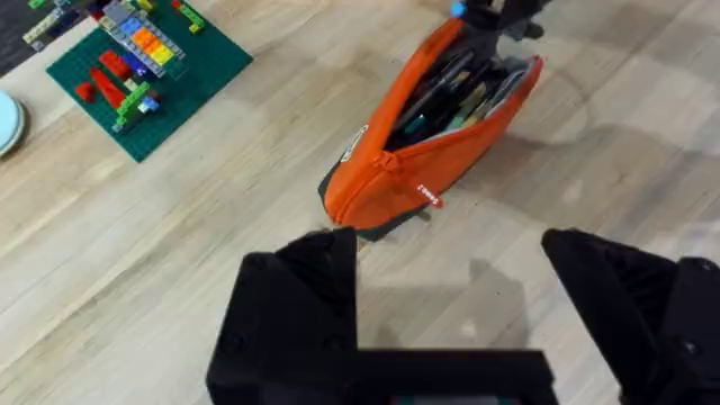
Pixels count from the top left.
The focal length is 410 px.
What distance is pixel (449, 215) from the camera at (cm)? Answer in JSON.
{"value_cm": 38.9}
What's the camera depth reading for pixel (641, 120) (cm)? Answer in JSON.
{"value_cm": 40.9}
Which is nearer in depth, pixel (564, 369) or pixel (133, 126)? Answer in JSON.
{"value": "pixel (564, 369)"}
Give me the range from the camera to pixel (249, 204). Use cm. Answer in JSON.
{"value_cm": 39.8}
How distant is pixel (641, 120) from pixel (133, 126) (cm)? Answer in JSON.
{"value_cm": 51.3}
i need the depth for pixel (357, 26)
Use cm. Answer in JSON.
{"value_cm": 44.9}
